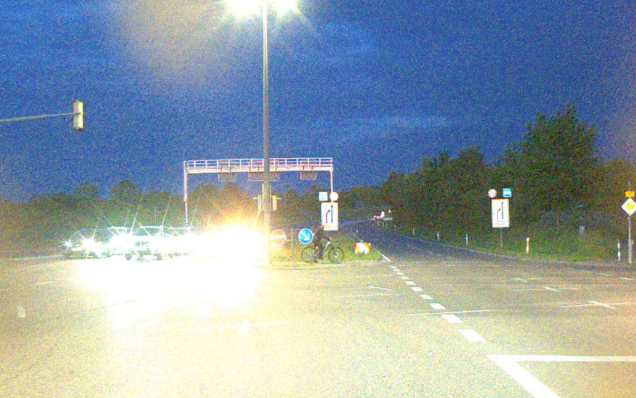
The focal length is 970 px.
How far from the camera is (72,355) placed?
472 inches

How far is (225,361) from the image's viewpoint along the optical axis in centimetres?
1156

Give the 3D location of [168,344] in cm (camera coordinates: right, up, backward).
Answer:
(-203, -188, -1322)

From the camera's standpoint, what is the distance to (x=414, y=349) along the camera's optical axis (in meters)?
12.7

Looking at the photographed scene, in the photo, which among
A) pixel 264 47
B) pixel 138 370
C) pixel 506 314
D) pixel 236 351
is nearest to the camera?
pixel 138 370

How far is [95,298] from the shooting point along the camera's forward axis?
22627mm

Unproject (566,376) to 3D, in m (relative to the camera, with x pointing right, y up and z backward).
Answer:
(2.67, -1.82, -10.23)

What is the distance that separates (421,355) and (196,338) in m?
3.69

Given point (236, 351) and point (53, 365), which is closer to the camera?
point (53, 365)

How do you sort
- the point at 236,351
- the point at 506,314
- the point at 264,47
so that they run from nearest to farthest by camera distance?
1. the point at 236,351
2. the point at 506,314
3. the point at 264,47

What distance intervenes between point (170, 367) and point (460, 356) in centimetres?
356

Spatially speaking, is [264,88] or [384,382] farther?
[264,88]

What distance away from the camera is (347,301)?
21.9 meters

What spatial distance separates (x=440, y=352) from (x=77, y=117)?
33.3 metres

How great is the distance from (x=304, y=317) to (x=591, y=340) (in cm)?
573

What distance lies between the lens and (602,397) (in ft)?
29.2

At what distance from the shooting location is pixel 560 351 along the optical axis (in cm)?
1249

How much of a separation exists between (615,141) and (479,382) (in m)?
36.2

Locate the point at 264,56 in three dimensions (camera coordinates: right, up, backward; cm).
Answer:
(-233, 589, -4263)

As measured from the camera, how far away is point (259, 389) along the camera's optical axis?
958cm

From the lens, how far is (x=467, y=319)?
17.2 metres

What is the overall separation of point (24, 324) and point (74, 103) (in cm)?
2815

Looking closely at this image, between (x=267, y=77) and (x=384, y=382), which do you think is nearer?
(x=384, y=382)
